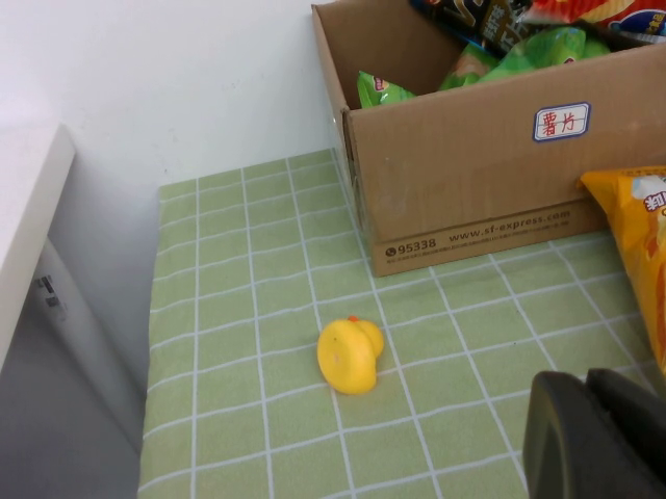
1. Point (x=155, y=154): less than 1000 mm from camera?
yes
2. Find the difference in distance from the camera, point (x=75, y=406) versus point (x=607, y=74). [millimeters]
399
3. what is distance of point (x=76, y=115) to the camera
[millimeters]
646
4. which is deeper point (x=559, y=216) or point (x=589, y=360)
point (x=559, y=216)
5. So how far away from us is point (x=187, y=314) in this picture (millimeters)?
543
6. How far is it from point (x=559, y=216) over to point (x=155, y=154) (millimeters)?
421
